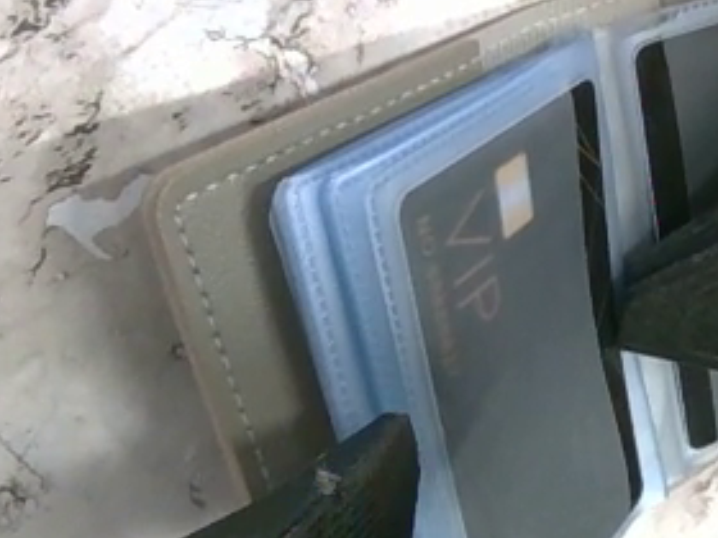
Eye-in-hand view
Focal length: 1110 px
What's the length of the vector from the spot at (191, 234) to the dark VIP card at (521, 313) in centimetres? 5 cm
How far does the dark VIP card at (521, 313) lie from the point of view of this shot in centimetres? 18 cm
Estimate the real-world distance between the spot at (234, 195) and the spot at (709, 529). Answer in centimetres. 14 cm
Along the viewing direction, how far away is the spot at (709, 529) in centimetres? 24 cm
The spot at (452, 144) — depth in centimetres? 16 cm
